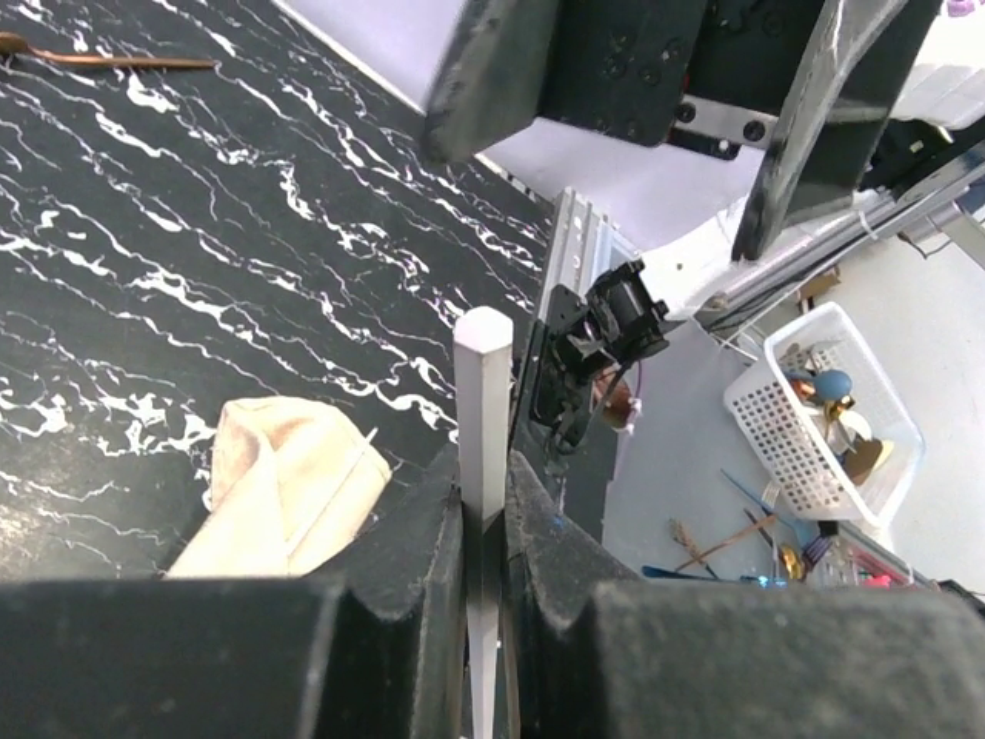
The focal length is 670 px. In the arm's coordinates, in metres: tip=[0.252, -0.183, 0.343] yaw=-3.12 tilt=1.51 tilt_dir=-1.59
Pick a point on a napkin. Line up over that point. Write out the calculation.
Napkin: at (285, 485)
Where the gripper would land: (130, 681)
Gap right in the picture ≈ 0.052 m
Gap up in the picture ≈ 0.119 m
Picture right, in the arm's axes = (cos(yaw), sin(yaw)) = (cos(-3.12), sin(-3.12)) = (-1.000, -0.022)
Picture up, in the arm's axes = (-sin(yaw), cos(yaw)) = (0.022, -1.000)
Move = gap right × picture right + gap up × picture up = 0.052 × (-1.000, -0.022) + 0.119 × (0.022, -1.000) = (-0.049, -0.120) m
New position = tip + move = (0.252, -0.183) + (-0.049, -0.120) = (0.203, -0.303) m
Distance to move = √((-0.049)² + (-0.120)²) = 0.130 m
Already lined up (within 0.02 m)? 0.130 ≥ 0.02, so no
